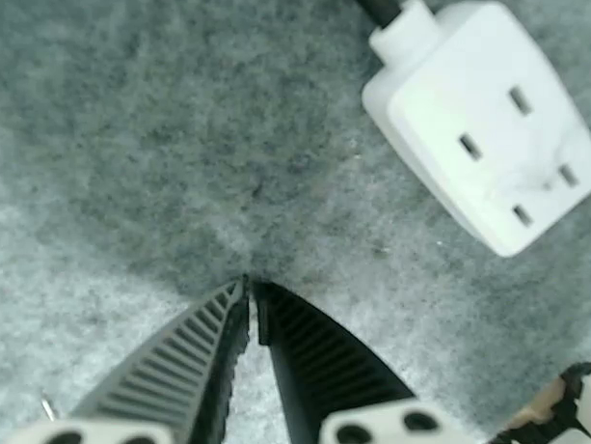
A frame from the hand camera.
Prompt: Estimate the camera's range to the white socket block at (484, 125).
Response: Its depth is about 79 mm.

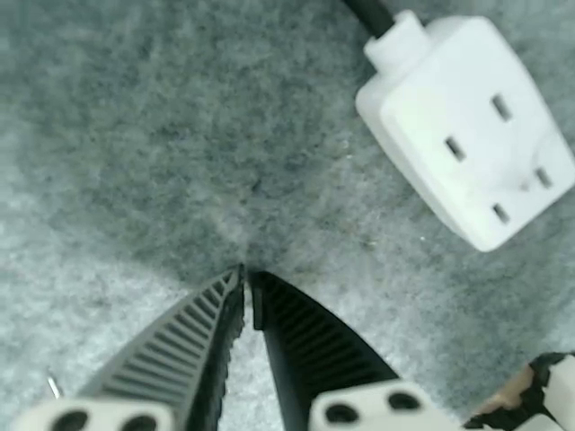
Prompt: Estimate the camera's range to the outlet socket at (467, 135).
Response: Its depth is about 80 mm.

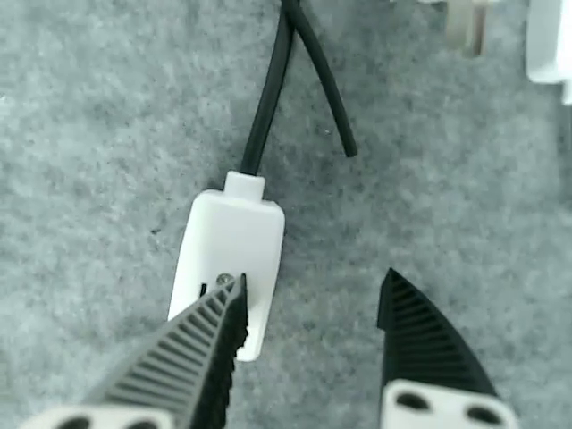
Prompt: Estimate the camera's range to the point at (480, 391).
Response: Its depth is about 76 mm.

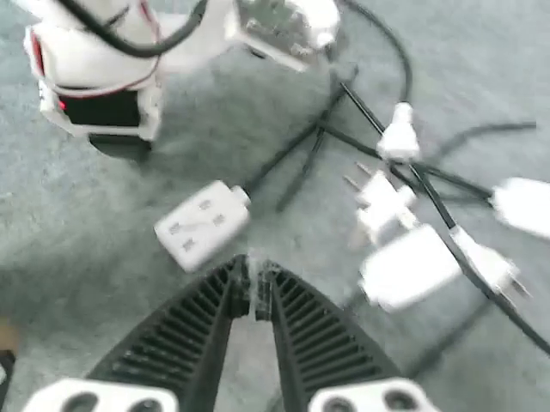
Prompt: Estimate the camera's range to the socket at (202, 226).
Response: Its depth is about 236 mm.

